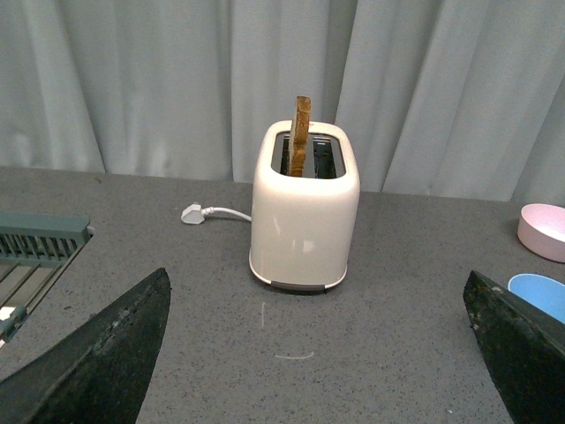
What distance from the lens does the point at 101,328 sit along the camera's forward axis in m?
0.073

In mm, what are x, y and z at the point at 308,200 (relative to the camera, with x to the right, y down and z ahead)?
(30, -19, 396)

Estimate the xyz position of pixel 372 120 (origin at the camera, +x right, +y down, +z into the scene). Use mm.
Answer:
(164, -175, 636)

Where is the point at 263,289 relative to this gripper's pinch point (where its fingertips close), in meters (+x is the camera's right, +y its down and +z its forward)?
(-0.034, 0.077, 0.380)

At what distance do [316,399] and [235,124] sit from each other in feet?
1.600

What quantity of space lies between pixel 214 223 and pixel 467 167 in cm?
49.5

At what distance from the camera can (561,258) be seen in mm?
554

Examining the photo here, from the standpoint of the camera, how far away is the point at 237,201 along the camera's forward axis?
0.670m

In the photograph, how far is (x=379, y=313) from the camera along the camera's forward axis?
17.94 inches

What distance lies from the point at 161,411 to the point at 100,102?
0.573 meters

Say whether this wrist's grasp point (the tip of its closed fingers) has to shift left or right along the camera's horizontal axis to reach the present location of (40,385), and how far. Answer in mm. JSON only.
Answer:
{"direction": "left", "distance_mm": 50}

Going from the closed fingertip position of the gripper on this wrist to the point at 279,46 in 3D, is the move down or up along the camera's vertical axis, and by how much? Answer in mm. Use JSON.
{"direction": "up", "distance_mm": 304}

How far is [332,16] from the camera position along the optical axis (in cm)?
55.9

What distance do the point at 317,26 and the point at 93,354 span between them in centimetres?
59.8

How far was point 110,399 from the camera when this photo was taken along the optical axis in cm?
7.2

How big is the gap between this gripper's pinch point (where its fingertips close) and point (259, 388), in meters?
0.307

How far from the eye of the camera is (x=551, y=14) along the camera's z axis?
0.535 meters

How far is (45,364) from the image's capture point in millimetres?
64

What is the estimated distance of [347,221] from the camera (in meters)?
0.420

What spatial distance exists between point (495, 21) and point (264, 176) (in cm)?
45.9

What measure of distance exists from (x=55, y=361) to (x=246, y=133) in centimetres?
63.8

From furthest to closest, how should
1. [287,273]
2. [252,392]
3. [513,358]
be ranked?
[287,273], [252,392], [513,358]

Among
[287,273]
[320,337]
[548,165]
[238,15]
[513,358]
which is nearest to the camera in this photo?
[513,358]

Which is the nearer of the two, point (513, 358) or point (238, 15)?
point (513, 358)

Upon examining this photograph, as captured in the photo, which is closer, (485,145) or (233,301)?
(233,301)

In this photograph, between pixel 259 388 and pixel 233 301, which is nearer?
pixel 259 388

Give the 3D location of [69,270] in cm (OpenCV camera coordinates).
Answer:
(-30.3, 7.6, 49.9)
